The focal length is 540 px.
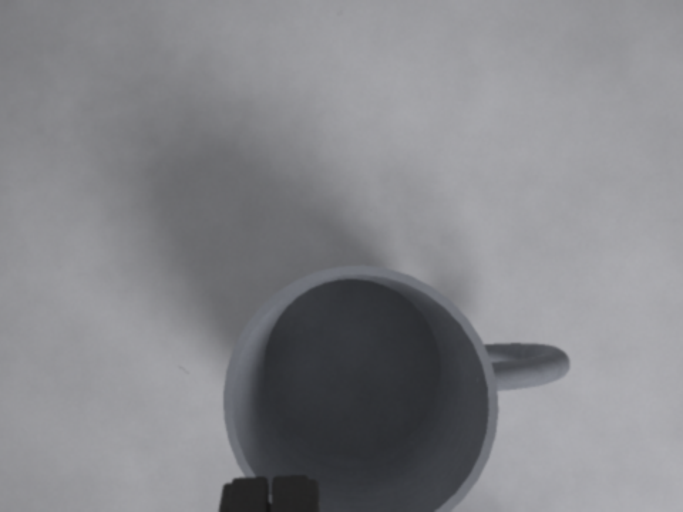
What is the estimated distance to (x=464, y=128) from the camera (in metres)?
0.270

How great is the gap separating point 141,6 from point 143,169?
0.086 m

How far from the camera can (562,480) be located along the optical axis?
0.261 m

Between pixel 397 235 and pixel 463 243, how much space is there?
0.104ft

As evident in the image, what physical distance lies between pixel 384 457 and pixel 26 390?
18.0cm

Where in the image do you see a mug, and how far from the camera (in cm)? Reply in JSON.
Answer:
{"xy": [372, 391], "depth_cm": 25.8}

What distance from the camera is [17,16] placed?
27.1cm

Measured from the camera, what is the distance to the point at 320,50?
0.892ft

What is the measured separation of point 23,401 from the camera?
0.852ft

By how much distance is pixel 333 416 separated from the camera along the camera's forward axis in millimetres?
257

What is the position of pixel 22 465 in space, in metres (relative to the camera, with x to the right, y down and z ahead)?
(-0.159, 0.105, 0.258)

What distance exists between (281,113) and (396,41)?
6.8 cm

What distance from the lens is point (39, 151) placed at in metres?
0.267

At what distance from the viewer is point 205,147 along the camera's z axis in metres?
0.268

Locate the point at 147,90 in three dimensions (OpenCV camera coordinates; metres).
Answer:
(-0.099, -0.085, 0.270)
